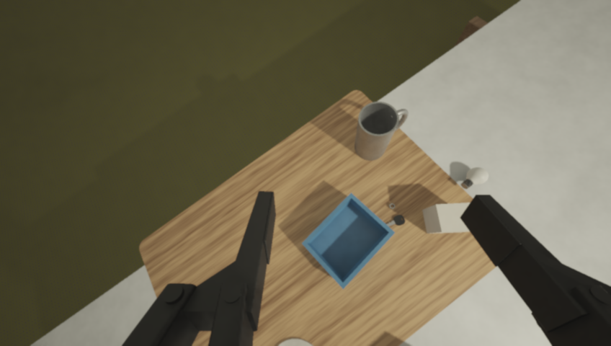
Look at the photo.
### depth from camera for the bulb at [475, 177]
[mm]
392 millimeters.

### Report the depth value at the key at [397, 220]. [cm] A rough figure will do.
41 centimeters.

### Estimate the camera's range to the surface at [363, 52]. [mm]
1538 millimeters.

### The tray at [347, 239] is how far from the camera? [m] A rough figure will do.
0.42 meters.

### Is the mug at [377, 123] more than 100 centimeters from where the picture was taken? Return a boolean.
False

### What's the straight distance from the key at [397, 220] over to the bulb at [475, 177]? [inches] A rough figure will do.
6 inches.

